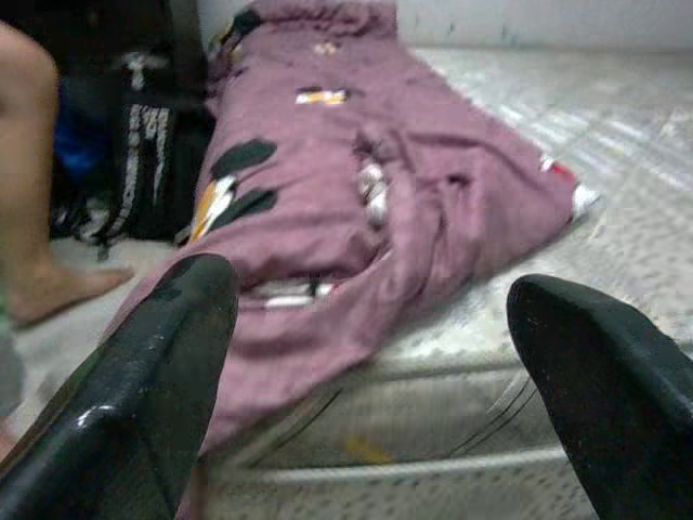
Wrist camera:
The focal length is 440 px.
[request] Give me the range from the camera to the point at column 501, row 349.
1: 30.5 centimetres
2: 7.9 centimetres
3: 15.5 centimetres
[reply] 1
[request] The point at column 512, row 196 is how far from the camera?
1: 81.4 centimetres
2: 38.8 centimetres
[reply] 2
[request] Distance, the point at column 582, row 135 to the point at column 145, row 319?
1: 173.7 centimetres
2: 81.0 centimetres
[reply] 2
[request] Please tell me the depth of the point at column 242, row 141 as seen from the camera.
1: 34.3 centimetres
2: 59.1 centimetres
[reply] 2
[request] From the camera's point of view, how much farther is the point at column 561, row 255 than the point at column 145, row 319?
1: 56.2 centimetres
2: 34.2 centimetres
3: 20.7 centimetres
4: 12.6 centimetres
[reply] 2
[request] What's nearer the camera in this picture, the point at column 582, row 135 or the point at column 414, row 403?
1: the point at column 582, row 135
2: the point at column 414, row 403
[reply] 2
